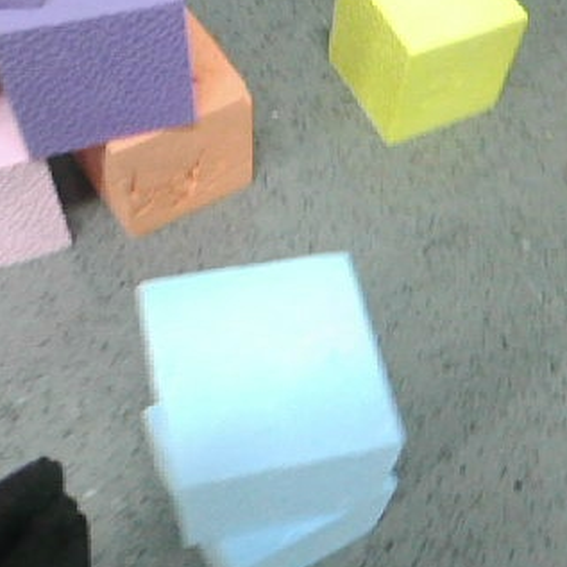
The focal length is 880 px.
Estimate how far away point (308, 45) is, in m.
0.44
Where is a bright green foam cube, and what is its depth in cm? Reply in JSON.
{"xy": [428, 27], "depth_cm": 37.1}
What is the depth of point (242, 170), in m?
0.38
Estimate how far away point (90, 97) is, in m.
0.29
